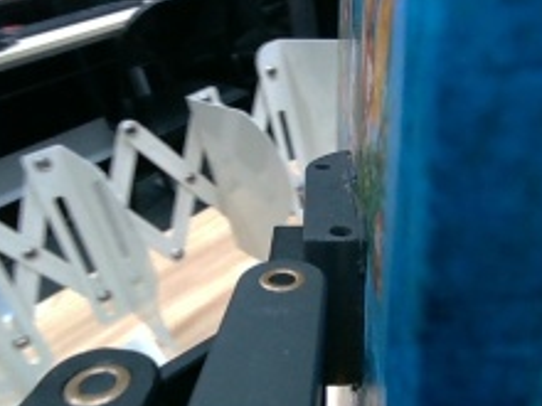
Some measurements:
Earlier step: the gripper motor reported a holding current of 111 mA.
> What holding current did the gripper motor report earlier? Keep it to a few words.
111 mA
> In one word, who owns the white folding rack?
Unknown
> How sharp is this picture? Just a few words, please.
Rather soft and blurry
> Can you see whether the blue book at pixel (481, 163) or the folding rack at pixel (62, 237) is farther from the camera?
folding rack
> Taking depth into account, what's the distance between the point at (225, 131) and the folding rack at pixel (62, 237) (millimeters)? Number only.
128
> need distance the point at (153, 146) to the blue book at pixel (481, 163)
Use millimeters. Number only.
362
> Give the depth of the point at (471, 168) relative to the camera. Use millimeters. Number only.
41
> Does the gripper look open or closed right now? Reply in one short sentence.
I can't tell for sure, because only part of the gripper is visible beside the blue object.
